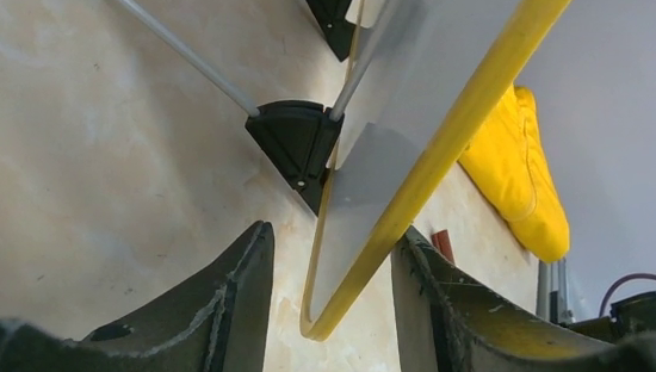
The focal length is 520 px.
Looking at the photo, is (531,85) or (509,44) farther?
(531,85)

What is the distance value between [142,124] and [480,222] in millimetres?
421

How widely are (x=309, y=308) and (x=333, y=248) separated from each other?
24 mm

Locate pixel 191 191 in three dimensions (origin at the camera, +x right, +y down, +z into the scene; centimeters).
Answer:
(-5.4, 0.2, 20.5)

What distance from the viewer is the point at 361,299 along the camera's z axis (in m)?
0.284

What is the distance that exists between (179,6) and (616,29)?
74.6 cm

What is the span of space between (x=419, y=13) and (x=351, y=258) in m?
0.081

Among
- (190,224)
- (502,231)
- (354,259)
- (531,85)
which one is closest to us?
(354,259)

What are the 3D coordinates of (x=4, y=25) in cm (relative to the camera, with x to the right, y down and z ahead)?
(-10.2, -5.0, 15.9)

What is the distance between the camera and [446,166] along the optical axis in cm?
11.4

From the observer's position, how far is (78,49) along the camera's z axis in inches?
7.10

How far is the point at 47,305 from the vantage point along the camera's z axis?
0.143 metres

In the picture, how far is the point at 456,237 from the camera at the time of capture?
1.505ft

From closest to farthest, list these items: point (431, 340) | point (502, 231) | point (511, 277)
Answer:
point (431, 340) < point (511, 277) < point (502, 231)

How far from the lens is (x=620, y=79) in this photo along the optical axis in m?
0.785

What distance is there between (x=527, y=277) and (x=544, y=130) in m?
0.320

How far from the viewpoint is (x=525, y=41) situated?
0.300ft

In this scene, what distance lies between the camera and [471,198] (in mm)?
550

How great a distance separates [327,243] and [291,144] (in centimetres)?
6.3

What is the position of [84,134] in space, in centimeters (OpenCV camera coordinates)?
(-8.1, -1.7, 17.1)

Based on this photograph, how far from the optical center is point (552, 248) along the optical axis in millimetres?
645

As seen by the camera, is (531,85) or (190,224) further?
(531,85)

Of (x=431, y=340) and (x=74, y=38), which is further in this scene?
(x=74, y=38)
